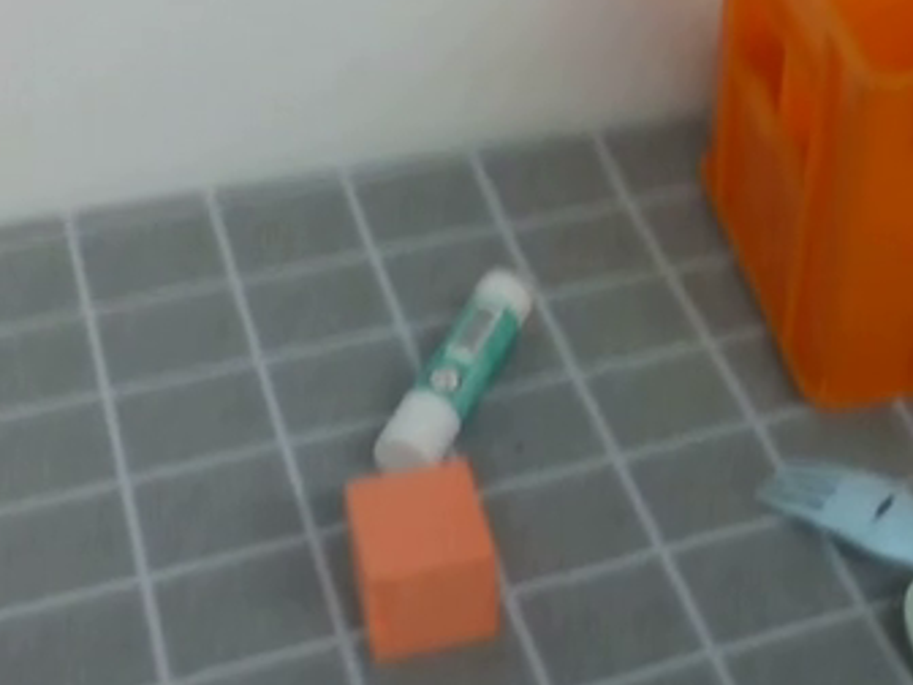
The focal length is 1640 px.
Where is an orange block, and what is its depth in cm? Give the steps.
Pixel: (419, 531)
Opposite edges: (405, 474), (444, 649)
Size in pixels = √((444 − 405)² + (649 − 474)²) = 179 px
Actual size ≈ 5.2 cm
Distance = focal length × actual size / size in pixels = 1640 × 5.2 / 179 = 47.6 cm
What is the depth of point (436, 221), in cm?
62.5
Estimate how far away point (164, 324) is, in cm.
57.7
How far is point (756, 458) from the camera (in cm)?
54.1
